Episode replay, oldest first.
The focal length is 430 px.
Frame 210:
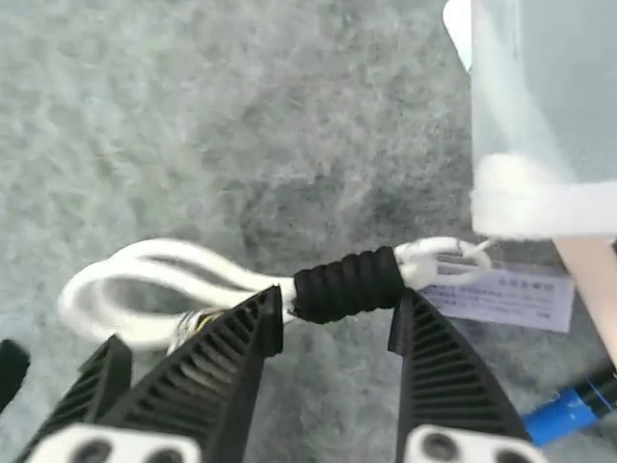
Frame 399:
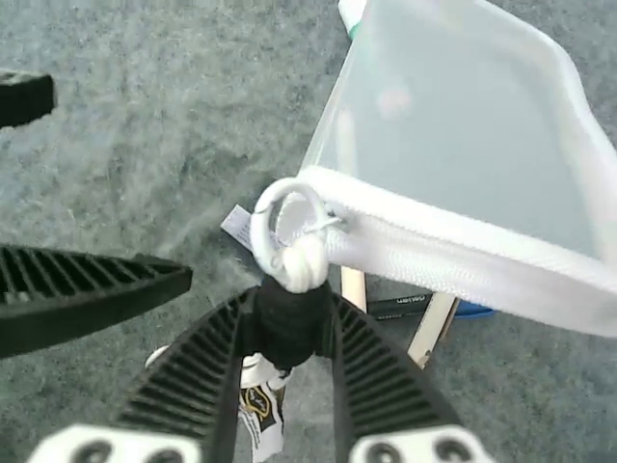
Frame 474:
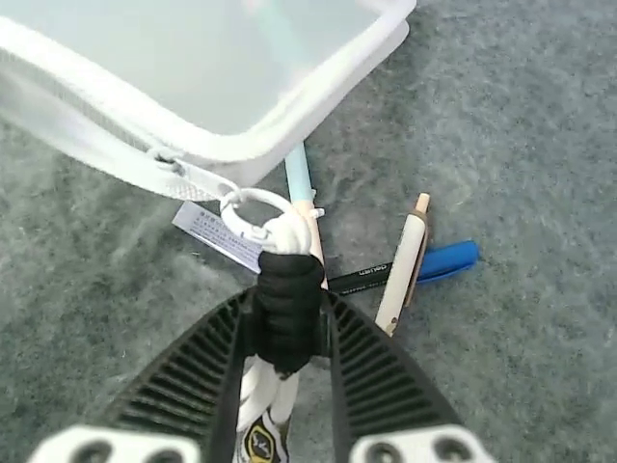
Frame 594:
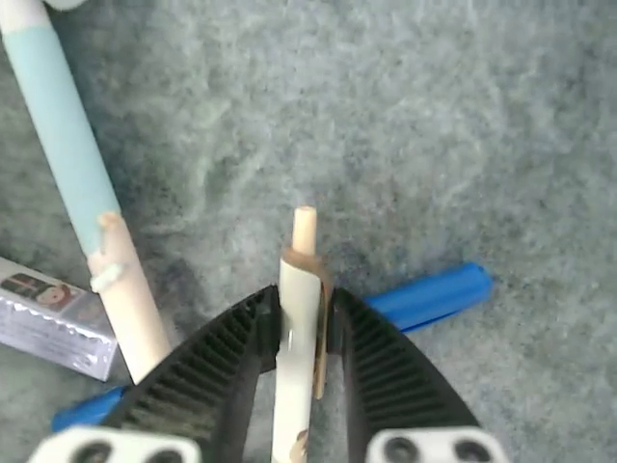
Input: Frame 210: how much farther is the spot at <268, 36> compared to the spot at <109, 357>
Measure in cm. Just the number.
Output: 2.7
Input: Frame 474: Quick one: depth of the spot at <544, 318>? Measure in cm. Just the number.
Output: 23.8
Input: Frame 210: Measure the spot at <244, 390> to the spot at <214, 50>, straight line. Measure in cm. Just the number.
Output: 12.1
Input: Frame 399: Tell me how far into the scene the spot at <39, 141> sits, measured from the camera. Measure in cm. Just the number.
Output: 26.5
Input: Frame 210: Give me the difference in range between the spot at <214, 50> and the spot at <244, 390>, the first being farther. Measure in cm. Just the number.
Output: 6.4
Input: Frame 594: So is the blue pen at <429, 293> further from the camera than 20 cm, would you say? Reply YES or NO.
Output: NO
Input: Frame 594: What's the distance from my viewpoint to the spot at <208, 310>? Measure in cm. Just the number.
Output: 13.7
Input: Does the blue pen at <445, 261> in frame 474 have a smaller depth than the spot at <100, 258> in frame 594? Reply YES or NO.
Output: NO
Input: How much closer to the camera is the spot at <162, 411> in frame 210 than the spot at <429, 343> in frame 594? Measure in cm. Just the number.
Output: 5.9
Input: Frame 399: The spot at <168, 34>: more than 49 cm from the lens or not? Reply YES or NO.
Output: NO
